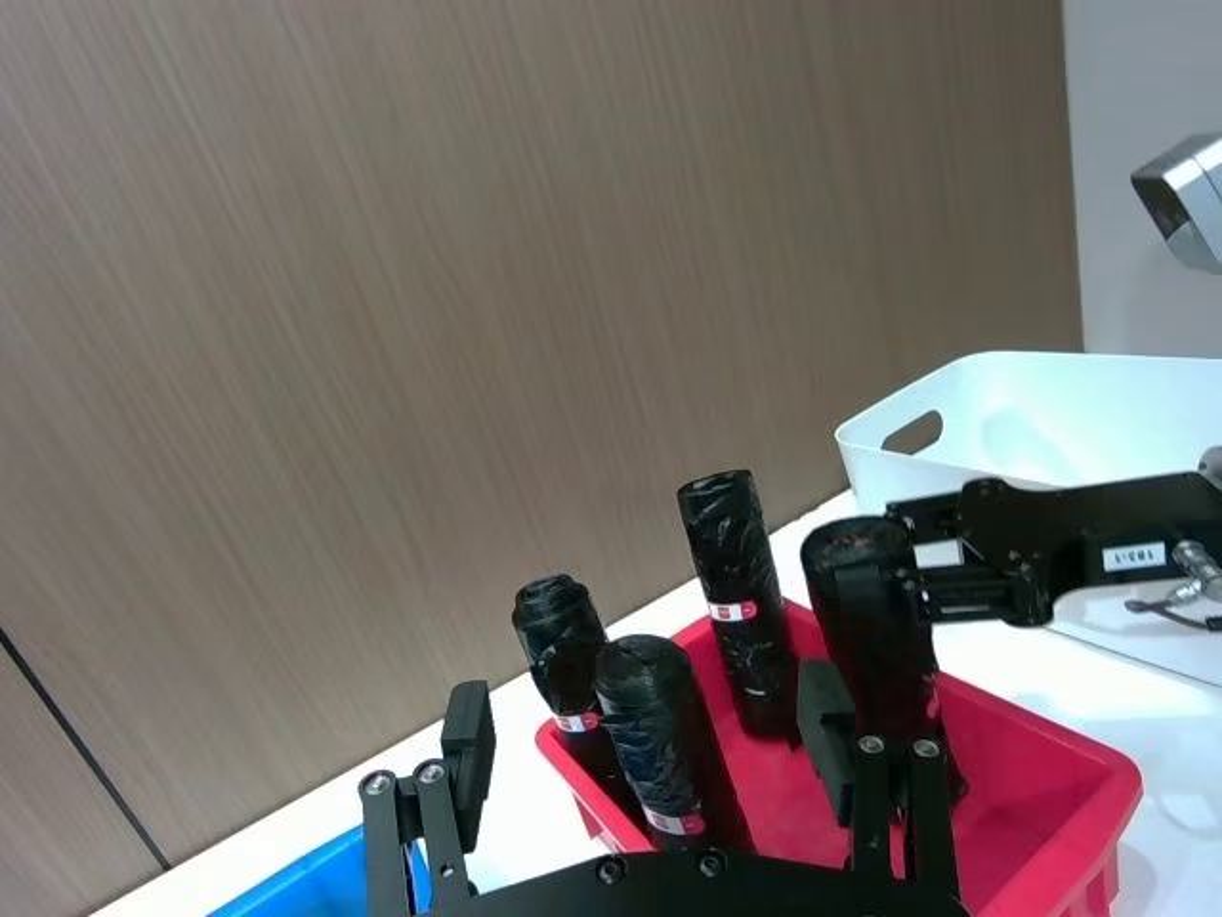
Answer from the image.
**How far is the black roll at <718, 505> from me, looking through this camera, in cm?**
42.4 centimeters

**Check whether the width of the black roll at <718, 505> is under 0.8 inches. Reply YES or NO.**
NO

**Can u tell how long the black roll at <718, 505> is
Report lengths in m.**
0.158 meters

